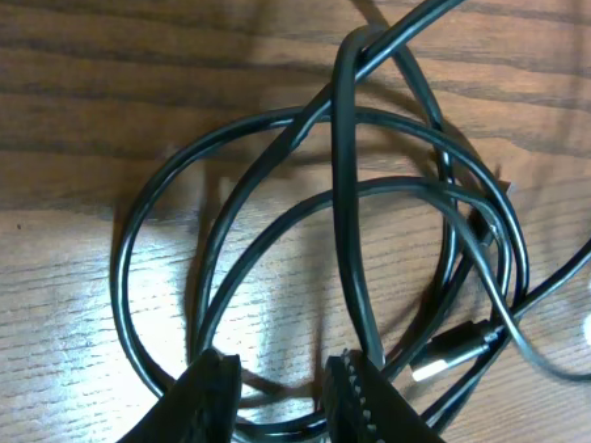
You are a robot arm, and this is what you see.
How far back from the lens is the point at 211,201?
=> Depth: 12.4 cm.
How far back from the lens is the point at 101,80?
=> Depth: 10.5 cm.
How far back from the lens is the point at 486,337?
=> Depth: 18.0 cm.
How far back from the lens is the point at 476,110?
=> Depth: 15.1 cm.
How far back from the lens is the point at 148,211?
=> Depth: 11.8 cm.
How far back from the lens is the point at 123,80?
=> Depth: 10.7 cm.
